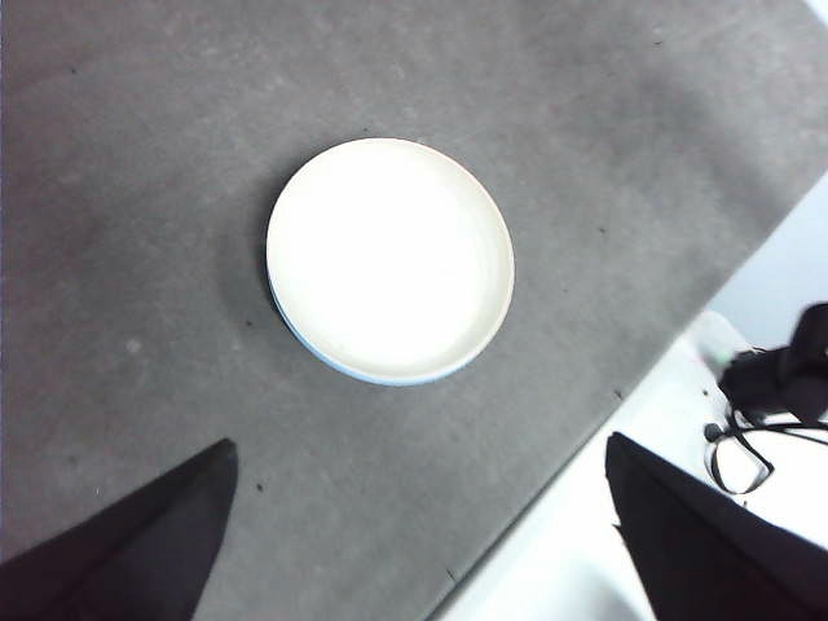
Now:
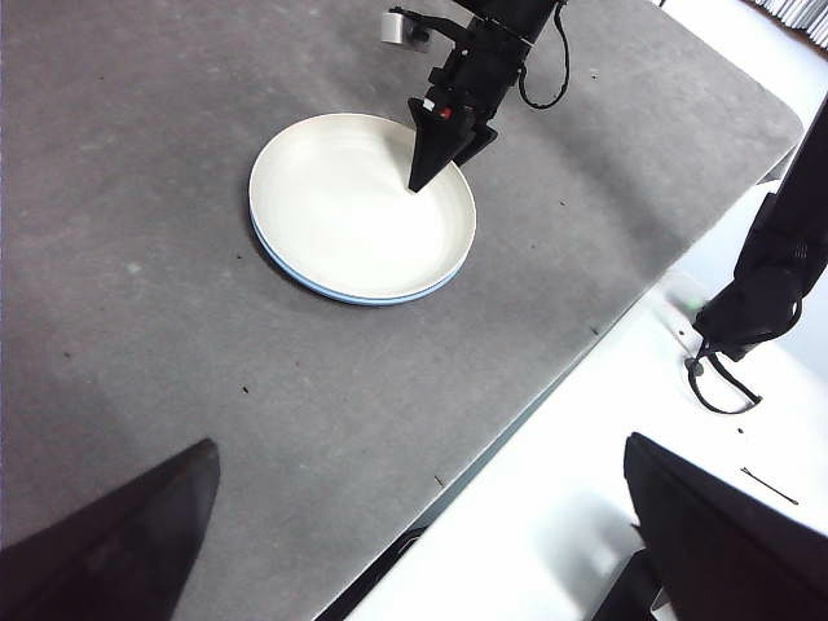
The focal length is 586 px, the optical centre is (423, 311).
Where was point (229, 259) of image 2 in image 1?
[238, 327]
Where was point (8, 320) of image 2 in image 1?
[3, 420]
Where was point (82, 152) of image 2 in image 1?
[61, 185]
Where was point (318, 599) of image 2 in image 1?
out of view
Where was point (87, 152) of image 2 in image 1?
[67, 185]
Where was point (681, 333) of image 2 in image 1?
[705, 393]
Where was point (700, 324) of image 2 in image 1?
[727, 383]
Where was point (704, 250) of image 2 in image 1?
[743, 283]
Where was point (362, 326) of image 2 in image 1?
[380, 403]
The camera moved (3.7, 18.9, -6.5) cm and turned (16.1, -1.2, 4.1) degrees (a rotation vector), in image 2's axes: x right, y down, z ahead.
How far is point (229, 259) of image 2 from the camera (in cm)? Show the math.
Match in image 1: (238, 327)
Lens distortion: small
With the camera's turn undone = (238, 327) rotated by (-16.1, 1.2, -4.1) degrees = (250, 511)
Parallax in y = 511 − 259 = 252 px
Pixels from centre = 511 − 311 = 200 px
Depth = (focal length × move down − pixels from centre × move ahead) ÷ parallax = (586 × 18.9 − 200 × (-6.5)) ÷ 252 = (11075.4 − (-1300)) ÷ 252 = 12375.4 ÷ 252 = 49.1 cm
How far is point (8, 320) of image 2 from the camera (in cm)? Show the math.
Match in image 1: (3, 420)
Lens distortion: small
With the camera's turn undone = (3, 420) rotated by (-16.1, 1.2, -4.1) degrees = (-6, 635)
Parallax in y = 635 − 320 = 315 px
Pixels from centre = 635 − 311 = 324 px
Depth = (focal length × move down − pixels from centre × move ahead) ÷ parallax = (586 × 18.9 − 324 × (-6.5)) ÷ 315 = (11075.4 − (-2106)) ÷ 315 = 13181.4 ÷ 315 = 41.8 cm
